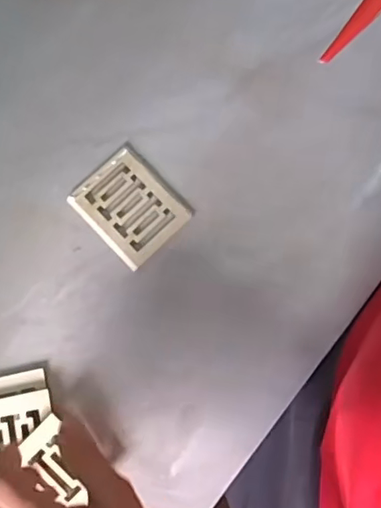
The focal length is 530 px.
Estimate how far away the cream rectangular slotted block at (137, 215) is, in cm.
42.7
